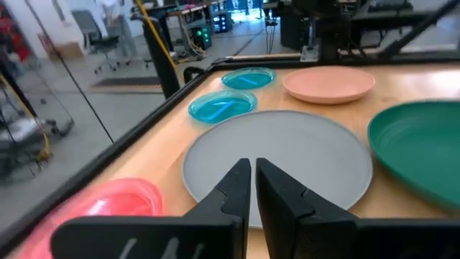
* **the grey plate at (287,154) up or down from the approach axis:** down
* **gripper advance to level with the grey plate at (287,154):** 229mm
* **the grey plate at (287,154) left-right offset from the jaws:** 75mm to the right
